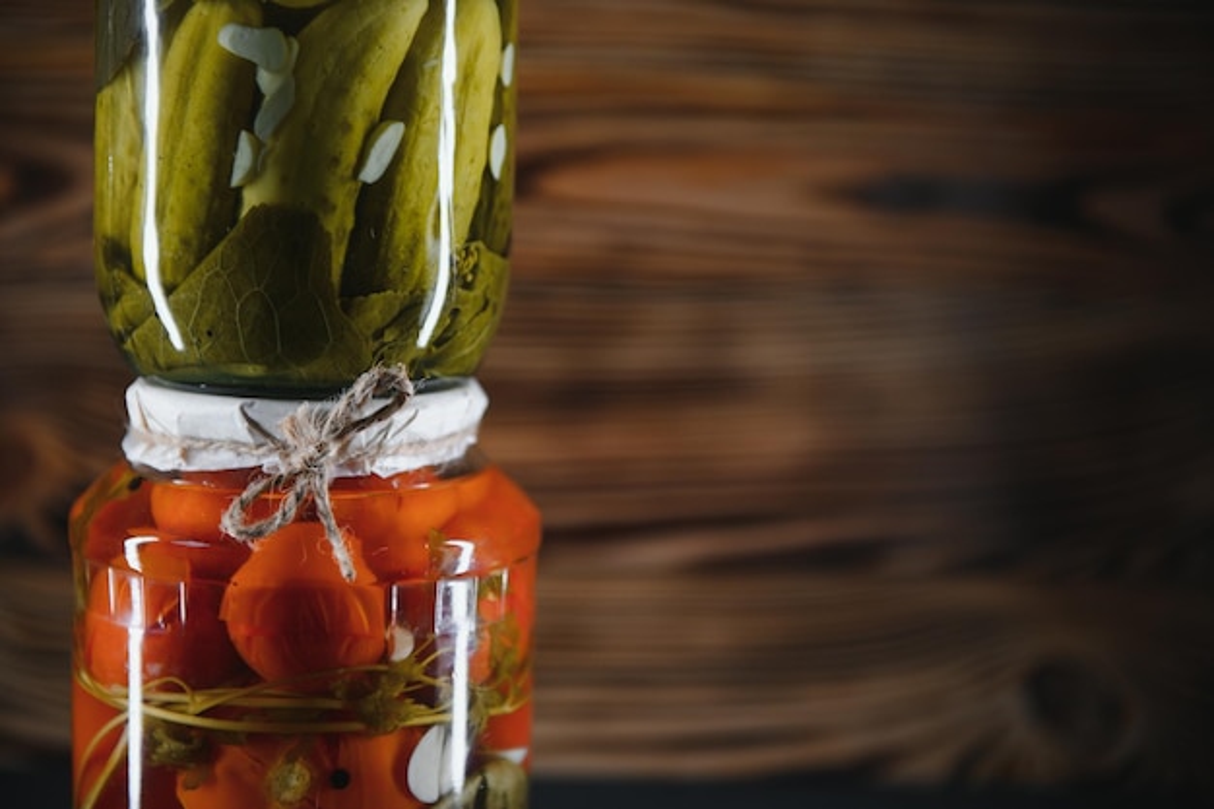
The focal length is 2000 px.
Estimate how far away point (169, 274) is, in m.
0.47
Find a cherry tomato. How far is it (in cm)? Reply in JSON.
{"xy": [158, 617], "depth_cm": 47.8}
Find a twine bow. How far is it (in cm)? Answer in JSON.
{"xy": [317, 458], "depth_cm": 46.4}
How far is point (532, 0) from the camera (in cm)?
63.0
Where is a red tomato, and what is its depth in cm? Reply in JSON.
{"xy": [303, 608], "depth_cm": 46.8}
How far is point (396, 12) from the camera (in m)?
0.46
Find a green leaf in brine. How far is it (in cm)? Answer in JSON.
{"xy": [258, 307], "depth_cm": 46.3}
